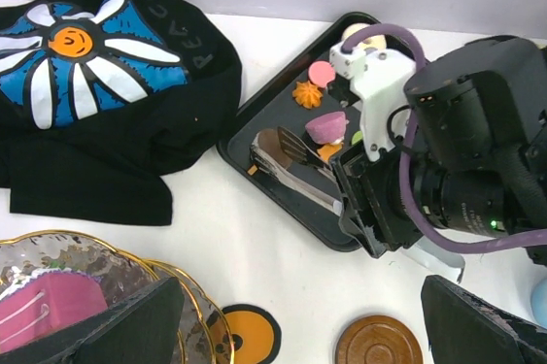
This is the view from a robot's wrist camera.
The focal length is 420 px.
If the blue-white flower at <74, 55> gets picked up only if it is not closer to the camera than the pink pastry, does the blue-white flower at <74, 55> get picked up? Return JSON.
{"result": "yes"}
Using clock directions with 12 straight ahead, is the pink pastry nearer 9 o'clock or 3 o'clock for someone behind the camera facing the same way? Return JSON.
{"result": "9 o'clock"}
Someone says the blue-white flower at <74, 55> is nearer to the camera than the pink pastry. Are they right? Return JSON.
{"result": "no"}
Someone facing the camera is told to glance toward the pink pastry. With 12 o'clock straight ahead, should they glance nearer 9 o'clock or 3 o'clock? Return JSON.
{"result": "3 o'clock"}
